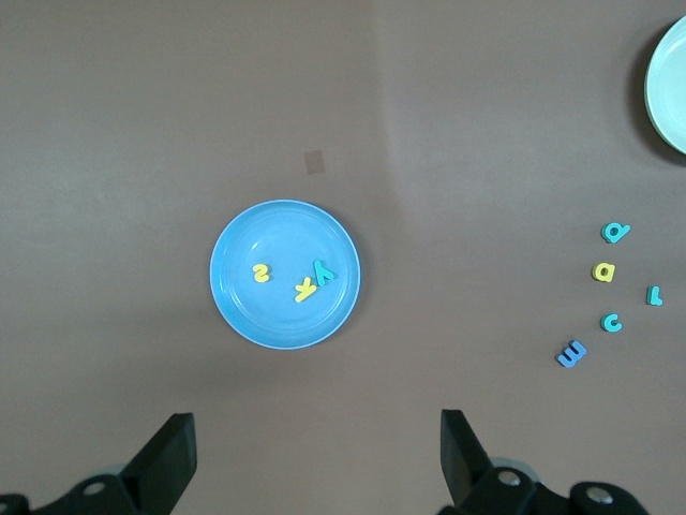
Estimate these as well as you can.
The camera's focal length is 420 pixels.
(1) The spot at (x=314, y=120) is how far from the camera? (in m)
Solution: 0.549 m.
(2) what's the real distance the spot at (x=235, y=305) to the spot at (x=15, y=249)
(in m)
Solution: 0.315 m.
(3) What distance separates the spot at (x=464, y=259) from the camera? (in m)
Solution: 0.565 m.
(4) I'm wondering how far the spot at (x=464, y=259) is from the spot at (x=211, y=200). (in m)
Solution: 0.352 m.
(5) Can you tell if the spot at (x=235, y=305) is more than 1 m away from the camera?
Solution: No.
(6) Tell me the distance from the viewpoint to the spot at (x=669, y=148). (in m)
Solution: 0.551 m.
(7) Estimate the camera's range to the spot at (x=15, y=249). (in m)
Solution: 0.566 m.
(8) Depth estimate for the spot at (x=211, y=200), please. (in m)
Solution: 0.559 m.
